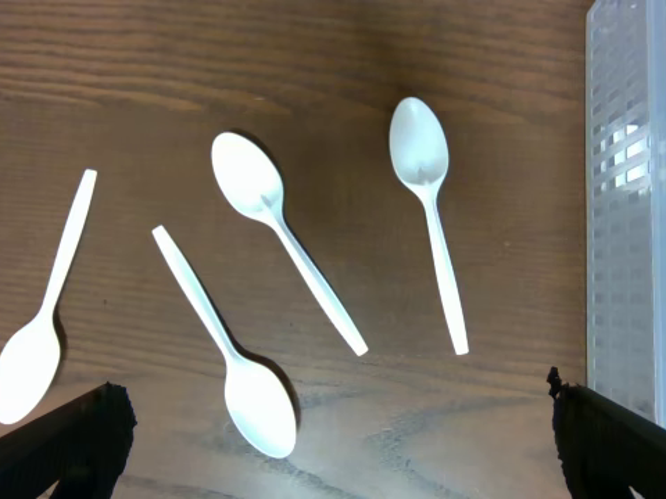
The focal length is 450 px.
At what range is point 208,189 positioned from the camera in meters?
0.308

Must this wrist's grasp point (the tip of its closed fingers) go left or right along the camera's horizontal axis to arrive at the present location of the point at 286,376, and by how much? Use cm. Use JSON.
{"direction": "left", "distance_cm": 3.0}

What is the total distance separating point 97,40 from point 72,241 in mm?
146

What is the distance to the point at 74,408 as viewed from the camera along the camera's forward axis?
7.9 cm

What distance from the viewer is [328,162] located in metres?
0.307

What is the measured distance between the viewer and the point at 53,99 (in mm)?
319

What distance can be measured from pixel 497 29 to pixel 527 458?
0.289 m

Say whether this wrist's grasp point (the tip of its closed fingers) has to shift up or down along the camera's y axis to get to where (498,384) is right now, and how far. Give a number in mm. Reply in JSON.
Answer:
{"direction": "down", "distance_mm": 53}

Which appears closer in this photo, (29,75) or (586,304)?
(586,304)

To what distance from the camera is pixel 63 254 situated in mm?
307

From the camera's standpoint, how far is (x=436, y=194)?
299mm

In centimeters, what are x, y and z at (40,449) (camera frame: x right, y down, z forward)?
(-4.5, 3.1, 6.9)

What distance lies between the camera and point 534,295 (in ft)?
0.962

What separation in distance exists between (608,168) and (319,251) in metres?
0.185

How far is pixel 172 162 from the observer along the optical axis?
31.1 centimetres

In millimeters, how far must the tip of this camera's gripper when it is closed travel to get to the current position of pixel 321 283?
204

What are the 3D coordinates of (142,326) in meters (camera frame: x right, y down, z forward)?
(-0.127, 0.051, 0.300)

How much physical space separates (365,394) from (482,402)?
0.246ft

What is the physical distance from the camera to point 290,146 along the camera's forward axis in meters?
0.309

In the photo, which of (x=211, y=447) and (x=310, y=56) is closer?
(x=211, y=447)

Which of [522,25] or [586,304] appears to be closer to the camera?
[586,304]

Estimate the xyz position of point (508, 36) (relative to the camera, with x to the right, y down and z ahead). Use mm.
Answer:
(123, -149, 313)

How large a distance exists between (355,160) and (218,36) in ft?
0.437

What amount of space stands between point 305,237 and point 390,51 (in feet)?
0.470

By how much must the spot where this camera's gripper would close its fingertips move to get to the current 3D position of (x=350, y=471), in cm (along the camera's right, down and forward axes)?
(1.1, 10.8, 19.0)
